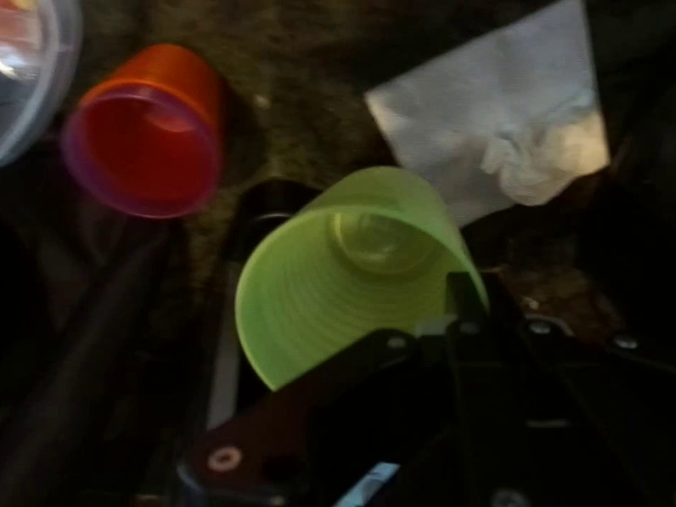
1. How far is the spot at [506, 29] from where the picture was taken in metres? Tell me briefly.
The depth is 0.346m.
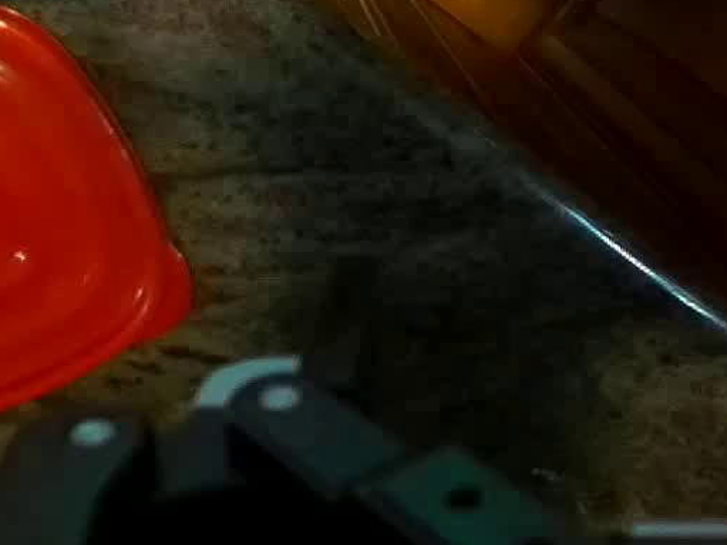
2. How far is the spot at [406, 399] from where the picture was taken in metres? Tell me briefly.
The depth is 0.476m.
